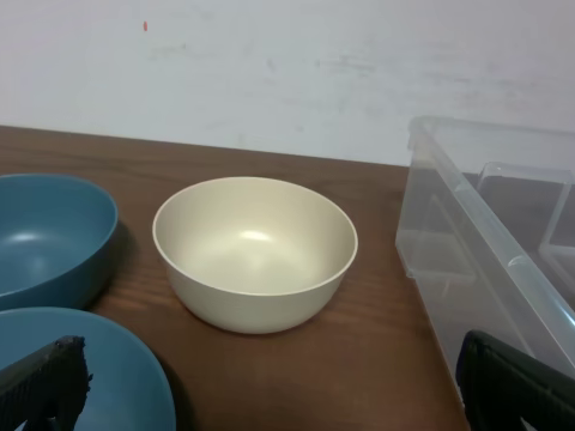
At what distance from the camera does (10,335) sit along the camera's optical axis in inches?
8.40

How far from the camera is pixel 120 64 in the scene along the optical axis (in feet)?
1.777

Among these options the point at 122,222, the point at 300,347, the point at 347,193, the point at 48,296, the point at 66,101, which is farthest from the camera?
the point at 66,101

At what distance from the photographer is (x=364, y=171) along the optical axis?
0.595m

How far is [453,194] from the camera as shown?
0.849 feet

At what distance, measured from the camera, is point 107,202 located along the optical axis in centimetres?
31.2

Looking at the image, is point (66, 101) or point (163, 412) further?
point (66, 101)

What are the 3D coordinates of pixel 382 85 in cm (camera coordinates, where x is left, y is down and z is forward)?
(-13.4, -18.4, 55.7)

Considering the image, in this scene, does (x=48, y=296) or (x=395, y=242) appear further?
(x=395, y=242)

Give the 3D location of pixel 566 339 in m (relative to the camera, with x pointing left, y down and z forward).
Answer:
(-0.107, 0.048, 0.154)

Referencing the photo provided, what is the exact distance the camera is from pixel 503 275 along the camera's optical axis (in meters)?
0.203

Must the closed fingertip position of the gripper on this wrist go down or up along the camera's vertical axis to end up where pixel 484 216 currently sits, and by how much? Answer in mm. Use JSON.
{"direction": "up", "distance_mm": 34}

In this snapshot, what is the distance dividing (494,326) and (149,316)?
238 mm

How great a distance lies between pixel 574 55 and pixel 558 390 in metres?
0.625

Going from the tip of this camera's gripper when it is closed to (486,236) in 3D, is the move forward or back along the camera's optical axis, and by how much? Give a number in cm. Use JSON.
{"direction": "forward", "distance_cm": 11.8}

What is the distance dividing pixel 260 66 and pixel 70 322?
43.4cm

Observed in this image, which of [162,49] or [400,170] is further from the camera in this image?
[400,170]

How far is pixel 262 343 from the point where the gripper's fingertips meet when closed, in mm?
210

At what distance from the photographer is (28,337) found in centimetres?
21.5

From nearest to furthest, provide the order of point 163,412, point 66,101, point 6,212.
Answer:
point 163,412 → point 6,212 → point 66,101

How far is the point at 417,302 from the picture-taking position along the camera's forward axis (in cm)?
35.8

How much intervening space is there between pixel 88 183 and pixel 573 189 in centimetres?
48.3

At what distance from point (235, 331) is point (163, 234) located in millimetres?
92

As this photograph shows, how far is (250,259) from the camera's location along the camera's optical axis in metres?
0.372

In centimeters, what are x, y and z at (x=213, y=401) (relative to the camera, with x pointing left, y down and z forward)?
(4.8, 12.1, 24.9)

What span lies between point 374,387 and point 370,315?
71mm

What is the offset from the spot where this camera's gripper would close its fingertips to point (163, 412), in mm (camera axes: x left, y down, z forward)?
(50, 56, 78)
